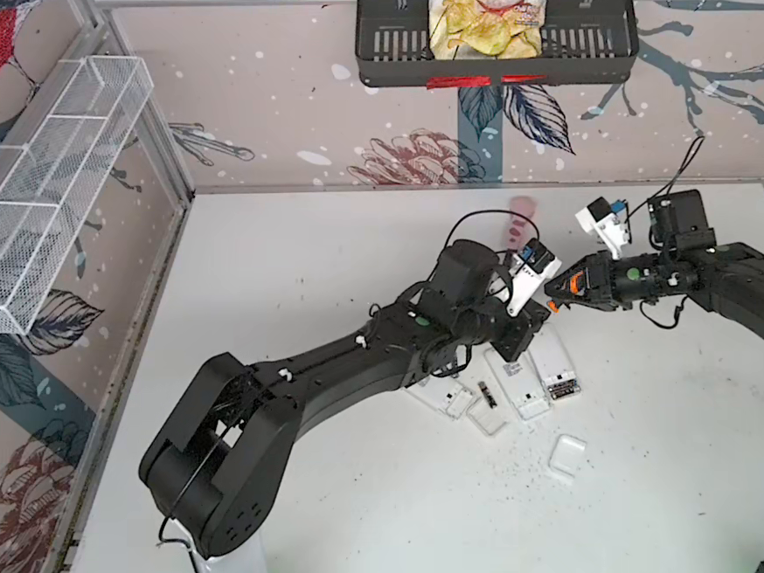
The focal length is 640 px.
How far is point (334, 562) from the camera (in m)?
0.823
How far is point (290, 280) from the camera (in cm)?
110.0
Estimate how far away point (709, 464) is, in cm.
89.1
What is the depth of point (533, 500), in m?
0.858
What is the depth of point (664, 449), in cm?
90.2
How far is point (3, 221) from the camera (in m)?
0.744
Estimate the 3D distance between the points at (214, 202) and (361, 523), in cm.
70.0
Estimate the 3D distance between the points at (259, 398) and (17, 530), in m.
0.561
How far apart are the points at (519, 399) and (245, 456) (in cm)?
53.3
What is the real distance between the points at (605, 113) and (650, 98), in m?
0.083
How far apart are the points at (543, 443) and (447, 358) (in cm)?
30.2
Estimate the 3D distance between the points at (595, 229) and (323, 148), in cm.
59.6
